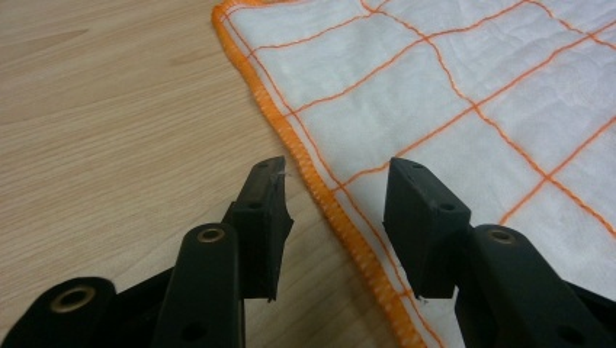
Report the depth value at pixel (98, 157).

0.138 m.

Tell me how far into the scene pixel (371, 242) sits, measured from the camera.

0.118 m.

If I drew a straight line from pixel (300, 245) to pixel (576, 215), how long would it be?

0.109 m.

